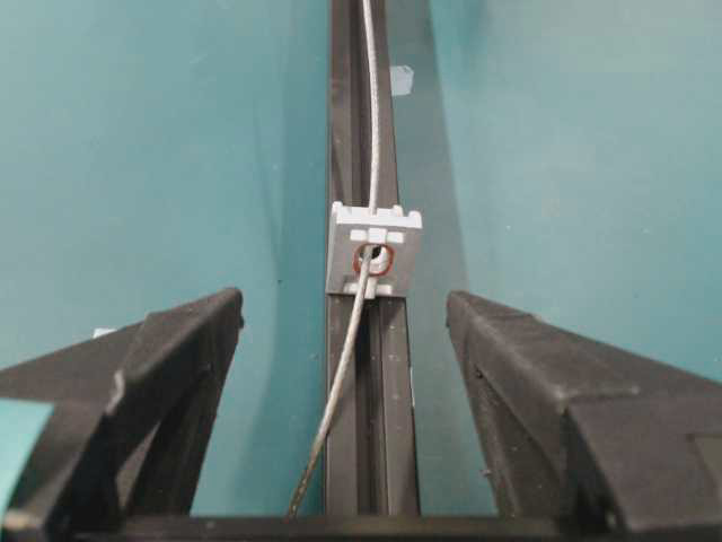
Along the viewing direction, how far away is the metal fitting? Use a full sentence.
From the look of it, the metal fitting is 17.1 centimeters from the camera.
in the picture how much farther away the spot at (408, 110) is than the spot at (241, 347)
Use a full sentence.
The spot at (408, 110) sits deeper in the scene than the spot at (241, 347), by 7.2 centimeters.
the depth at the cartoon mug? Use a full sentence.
I'd need a view that shows the cartoon mug, and this one doesn't.
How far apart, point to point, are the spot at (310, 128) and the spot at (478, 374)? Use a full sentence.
The spot at (310, 128) and the spot at (478, 374) are 16.1 centimeters apart.
